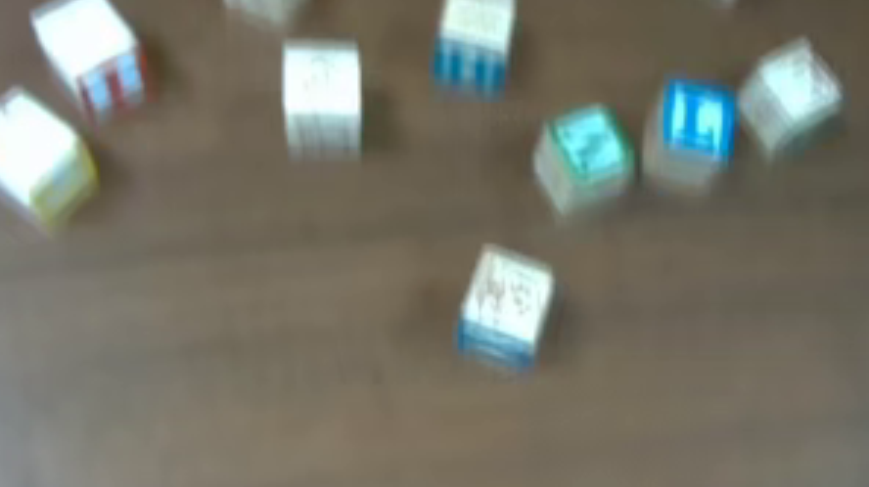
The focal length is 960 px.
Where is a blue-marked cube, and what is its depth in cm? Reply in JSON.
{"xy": [480, 1], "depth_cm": 40.7}
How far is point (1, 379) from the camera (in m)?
0.356
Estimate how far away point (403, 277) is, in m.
0.395
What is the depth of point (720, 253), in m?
0.424
